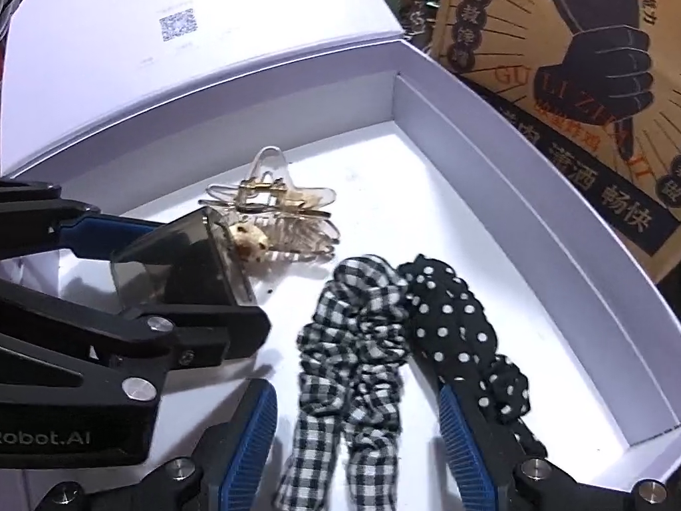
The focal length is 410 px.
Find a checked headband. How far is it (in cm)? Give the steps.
Position in the image: (360, 346)
Edge pixels: (298, 403), (400, 410)
Size in pixels = √((400 - 298)² + (410 - 403)²) = 102 px
Physical size ≈ 3.3 cm
Depth = focal length · physical size / size in pixels = 410 · 3.3 / 102 = 13.3 cm
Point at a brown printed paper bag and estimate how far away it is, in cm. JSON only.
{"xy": [633, 26], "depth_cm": 10.2}
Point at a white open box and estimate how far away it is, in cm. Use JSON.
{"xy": [566, 199], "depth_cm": 13.3}
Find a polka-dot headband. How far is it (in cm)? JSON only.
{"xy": [460, 319], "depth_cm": 13.9}
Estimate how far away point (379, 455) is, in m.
0.116
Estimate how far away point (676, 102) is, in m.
0.106
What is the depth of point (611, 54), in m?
0.116
